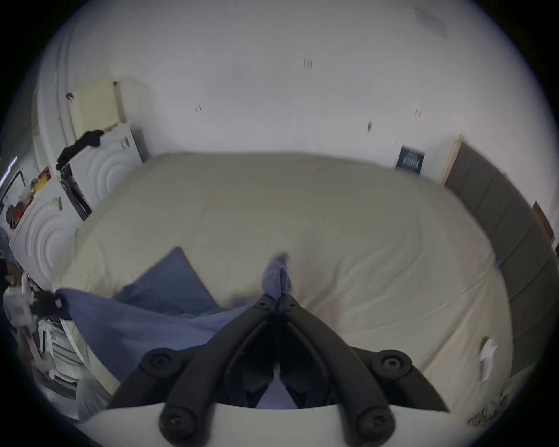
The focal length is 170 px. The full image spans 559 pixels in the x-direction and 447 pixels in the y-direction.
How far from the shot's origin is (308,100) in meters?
0.674

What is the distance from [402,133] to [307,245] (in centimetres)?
85.0

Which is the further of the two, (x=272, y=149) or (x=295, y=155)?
(x=272, y=149)

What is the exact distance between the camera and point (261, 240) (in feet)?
1.348

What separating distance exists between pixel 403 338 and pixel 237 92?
1164mm

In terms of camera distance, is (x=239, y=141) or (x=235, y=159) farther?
(x=239, y=141)

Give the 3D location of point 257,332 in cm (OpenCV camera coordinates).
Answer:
(-1.1, 5.3, 6.9)

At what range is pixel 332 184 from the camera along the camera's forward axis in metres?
0.591

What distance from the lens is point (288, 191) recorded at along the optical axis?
557 millimetres

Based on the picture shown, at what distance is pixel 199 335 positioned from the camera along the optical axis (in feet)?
0.778

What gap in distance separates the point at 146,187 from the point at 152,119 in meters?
0.714

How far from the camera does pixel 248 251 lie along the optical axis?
0.387m

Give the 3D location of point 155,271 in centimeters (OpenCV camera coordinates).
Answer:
(-31.6, 12.3, 33.5)

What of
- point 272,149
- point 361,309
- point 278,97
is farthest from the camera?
point 272,149

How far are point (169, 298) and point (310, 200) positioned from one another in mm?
480

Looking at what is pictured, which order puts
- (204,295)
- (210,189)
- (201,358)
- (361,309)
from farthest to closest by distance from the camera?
1. (210,189)
2. (204,295)
3. (361,309)
4. (201,358)

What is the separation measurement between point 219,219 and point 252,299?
260mm

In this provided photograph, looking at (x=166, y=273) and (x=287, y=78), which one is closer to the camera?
(x=166, y=273)

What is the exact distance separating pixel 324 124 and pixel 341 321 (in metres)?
0.858

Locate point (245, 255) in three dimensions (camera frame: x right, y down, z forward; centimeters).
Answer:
(-7.9, 7.5, 37.9)

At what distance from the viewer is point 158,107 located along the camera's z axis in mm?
776

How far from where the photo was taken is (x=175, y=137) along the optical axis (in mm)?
940

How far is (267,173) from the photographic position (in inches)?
25.69
